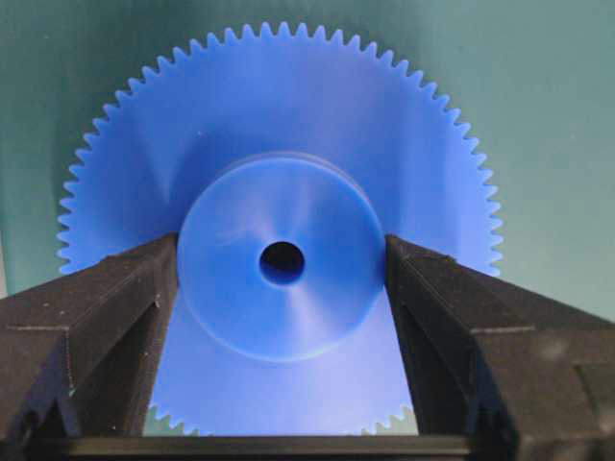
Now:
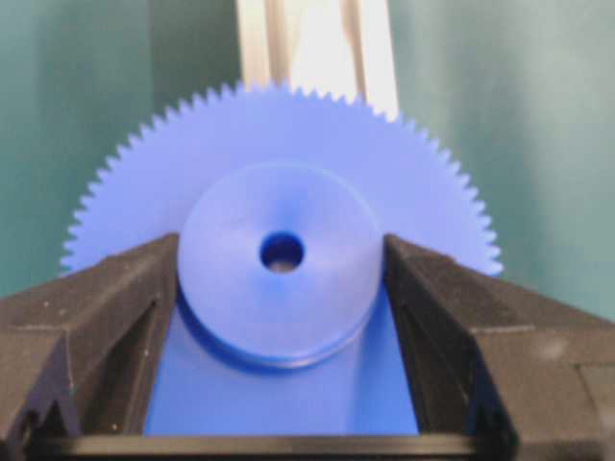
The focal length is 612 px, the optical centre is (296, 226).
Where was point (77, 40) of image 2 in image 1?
out of view
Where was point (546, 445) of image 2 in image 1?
on the gripper
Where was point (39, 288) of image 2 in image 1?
on the gripper
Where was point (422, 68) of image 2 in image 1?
out of view
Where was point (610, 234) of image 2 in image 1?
out of view
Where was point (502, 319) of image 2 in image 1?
on the gripper
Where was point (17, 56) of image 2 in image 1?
out of view
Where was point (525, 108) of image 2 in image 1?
out of view
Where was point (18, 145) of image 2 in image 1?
out of view
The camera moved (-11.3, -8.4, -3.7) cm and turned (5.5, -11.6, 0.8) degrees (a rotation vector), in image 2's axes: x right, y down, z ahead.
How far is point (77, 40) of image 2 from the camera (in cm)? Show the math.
Match in image 1: out of view, so can't triangulate
Depth by eye: about 22.9 cm
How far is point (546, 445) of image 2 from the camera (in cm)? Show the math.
Match in image 1: it moves with the camera, so can't triangulate
Depth by eye: about 7.8 cm
